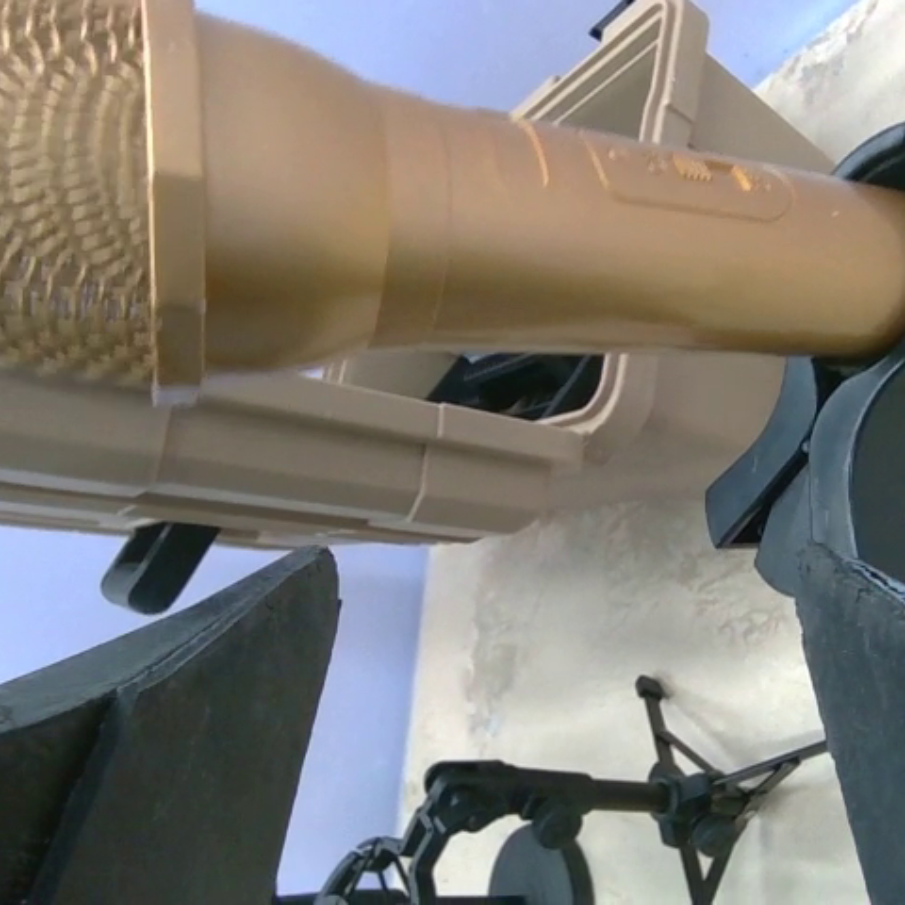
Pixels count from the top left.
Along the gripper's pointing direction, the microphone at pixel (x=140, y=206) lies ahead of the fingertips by 1.1 inches.
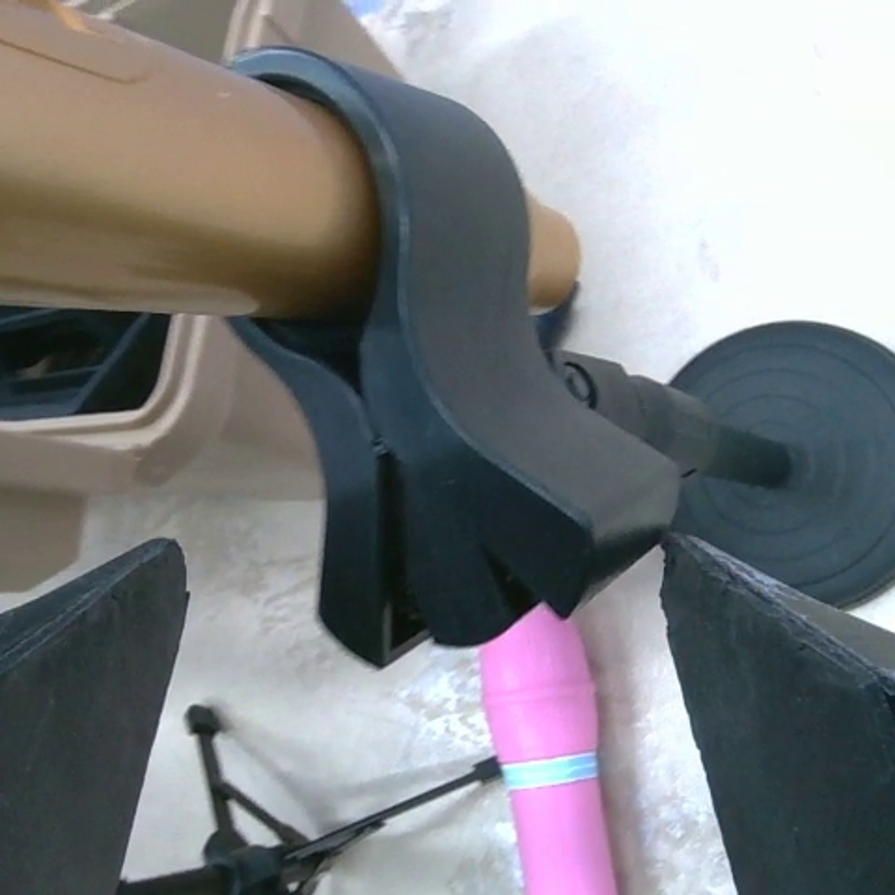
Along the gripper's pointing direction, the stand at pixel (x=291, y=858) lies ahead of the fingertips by 1.1 inches.
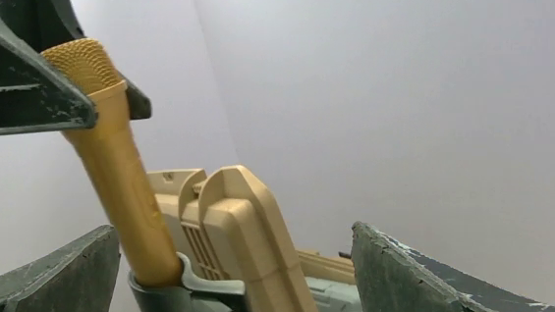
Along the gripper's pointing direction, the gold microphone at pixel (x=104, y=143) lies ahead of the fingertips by 4.0 inches.
